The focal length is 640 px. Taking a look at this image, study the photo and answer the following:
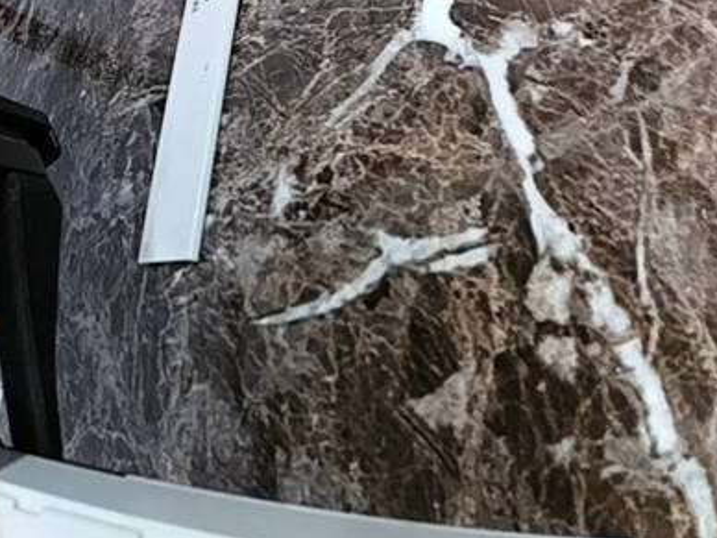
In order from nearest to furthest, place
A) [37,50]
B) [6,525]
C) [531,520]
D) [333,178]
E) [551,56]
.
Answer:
1. [6,525]
2. [531,520]
3. [551,56]
4. [333,178]
5. [37,50]

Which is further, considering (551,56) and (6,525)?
(551,56)

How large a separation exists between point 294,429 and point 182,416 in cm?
4.4

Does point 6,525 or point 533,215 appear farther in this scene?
point 533,215

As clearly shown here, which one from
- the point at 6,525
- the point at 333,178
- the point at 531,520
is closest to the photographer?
the point at 6,525

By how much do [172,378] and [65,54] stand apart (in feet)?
0.663

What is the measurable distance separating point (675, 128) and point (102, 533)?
140mm

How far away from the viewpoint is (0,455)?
0.350ft

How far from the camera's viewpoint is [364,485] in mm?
148

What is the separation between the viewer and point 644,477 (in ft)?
0.377

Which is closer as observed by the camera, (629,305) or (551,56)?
(629,305)

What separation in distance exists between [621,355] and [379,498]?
65 mm

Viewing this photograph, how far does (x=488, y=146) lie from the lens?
0.498ft

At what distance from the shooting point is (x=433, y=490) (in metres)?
0.139

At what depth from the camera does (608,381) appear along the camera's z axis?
0.124 meters

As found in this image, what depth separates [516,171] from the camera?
14.7 centimetres

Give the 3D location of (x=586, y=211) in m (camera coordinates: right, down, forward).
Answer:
(0.051, -0.013, 0.135)

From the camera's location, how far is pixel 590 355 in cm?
12.8

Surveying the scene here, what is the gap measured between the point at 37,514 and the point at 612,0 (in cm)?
16.9

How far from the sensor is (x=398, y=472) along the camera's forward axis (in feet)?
0.475

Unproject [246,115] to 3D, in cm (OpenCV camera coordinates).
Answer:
(-3.6, -5.1, 20.2)

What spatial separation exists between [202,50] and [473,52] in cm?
10.5

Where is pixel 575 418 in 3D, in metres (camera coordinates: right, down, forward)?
(0.046, 0.030, 0.126)
